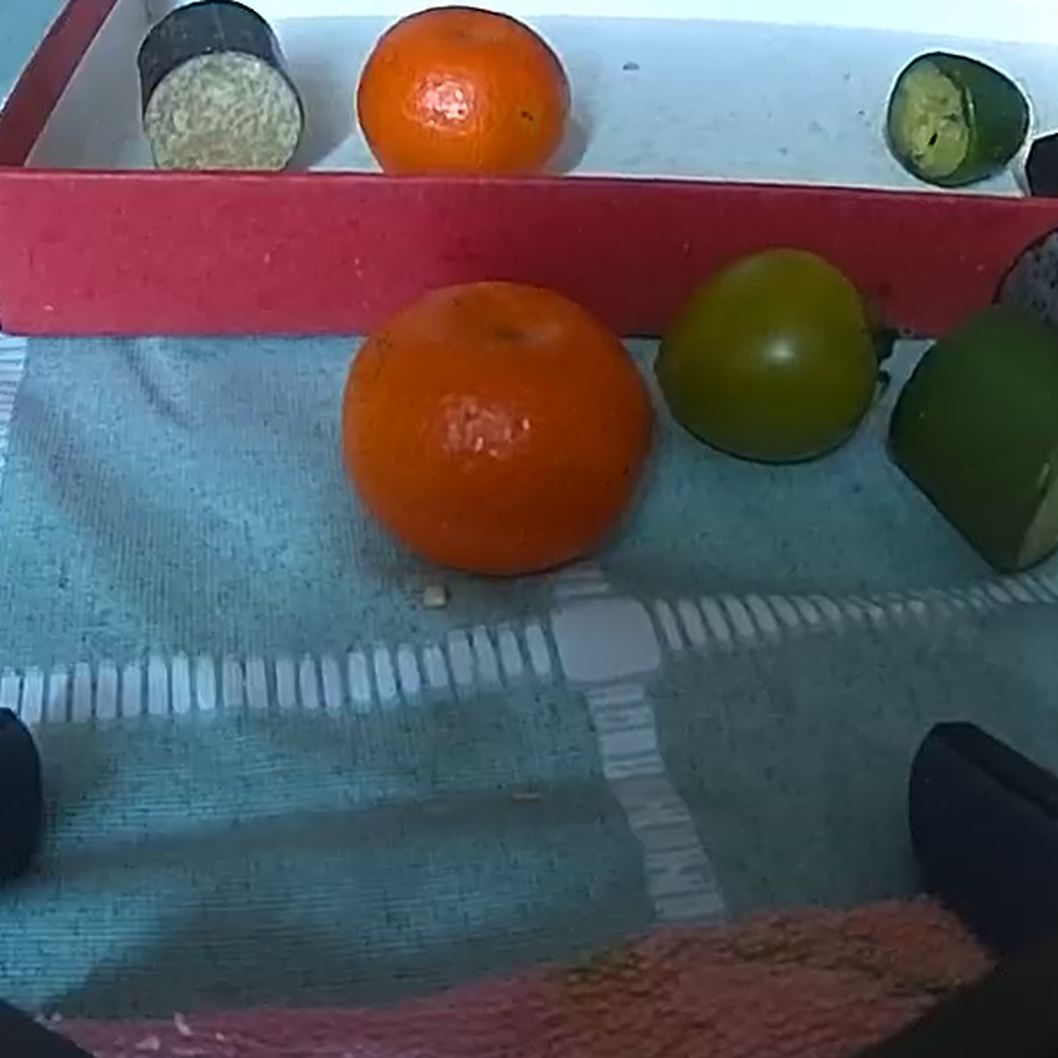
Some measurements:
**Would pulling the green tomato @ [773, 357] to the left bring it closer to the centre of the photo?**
yes

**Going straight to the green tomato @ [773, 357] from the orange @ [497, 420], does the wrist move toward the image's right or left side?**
right

